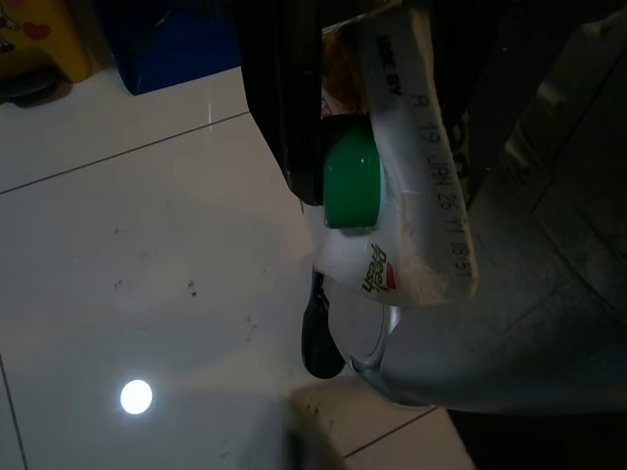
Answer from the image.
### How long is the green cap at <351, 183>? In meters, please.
0.02 m

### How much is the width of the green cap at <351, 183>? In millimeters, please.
12 mm

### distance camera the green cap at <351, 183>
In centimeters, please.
8 cm

